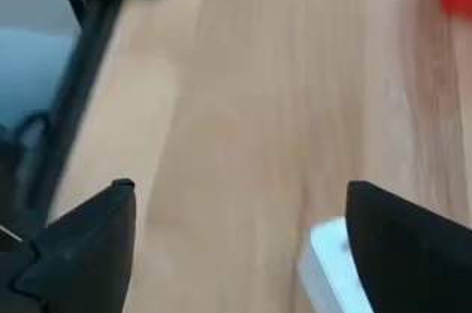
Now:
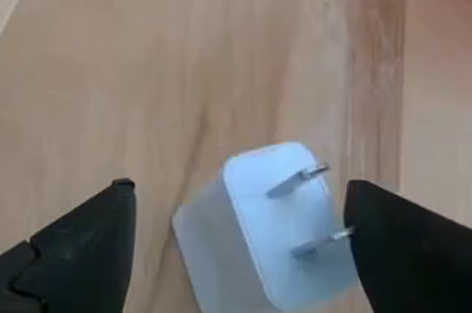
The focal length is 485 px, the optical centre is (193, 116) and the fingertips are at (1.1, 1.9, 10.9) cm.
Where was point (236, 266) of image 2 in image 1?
[333, 296]
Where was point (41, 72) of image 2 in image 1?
[190, 179]
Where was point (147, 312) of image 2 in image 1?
out of view
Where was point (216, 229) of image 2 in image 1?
[316, 274]
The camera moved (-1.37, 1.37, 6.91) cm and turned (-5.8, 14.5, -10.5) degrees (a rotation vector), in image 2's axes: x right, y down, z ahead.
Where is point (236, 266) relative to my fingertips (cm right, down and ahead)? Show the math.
Match in image 1: (333, 296)
Lens distortion: small
Without the rotation = (333, 296) rotated by (5.8, -14.5, 10.5) degrees = (177, 247)
Disparity in x = 177 - 236 = -59 px
Pixels from centre = 177 - 193 = -16 px
Depth = (focal length * move right - pixels from centre * move ahead) / disparity = (485 * (-1.37) - (-16) * 6.91) / (-59) = (-664.45 - (-110.56)) / (-59) = -553.89 / (-59) = 9.4 cm
Right of the camera = (x - centre x) * depth / focal length = (236 - 193) * 9.4 / 485 = 0.8 cm
Down from the camera = (y - centre y) * depth / focal length = (266 - 116) * 9.4 / 485 = 2.9 cm
From the fingertips = (right, down, depth) - fingertips = (0.8, 2.9, 9.4) - (1.1, 1.9, 10.9) = (-0.3, 1.0, -1.5) cm
Between the fingers? yes
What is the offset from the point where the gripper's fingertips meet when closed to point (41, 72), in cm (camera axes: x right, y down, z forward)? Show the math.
Match in image 1: (190, 179)
Lens distortion: small
Without the rotation = (190, 179) rotated by (5.8, -14.5, 10.5) degrees = (58, 118)
Disparity in y = 118 - 72 = 46 px
Pixels from centre = 118 - 116 = 2 px
Depth = (focal length * move down - pixels from centre * move ahead) / disparity = (485 * 1.37 - 2 * 6.91) / 46 = (664.45 - 13.82) / 46 = 650.63 / 46 = 14.1 cm
Right of the camera = (x - centre x) * depth / focal length = (41 - 193) * 14.1 / 485 = -4.4 cm
Down from the camera = (y - centre y) * depth / focal length = (72 - 116) * 14.1 / 485 = -1.3 cm
From the fingertips = (right, down, depth) - fingertips = (-4.4, -1.3, 14.1) - (1.1, 1.9, 10.9) = (-5.5, -3.2, 3.2) cm
Between the fingers? no
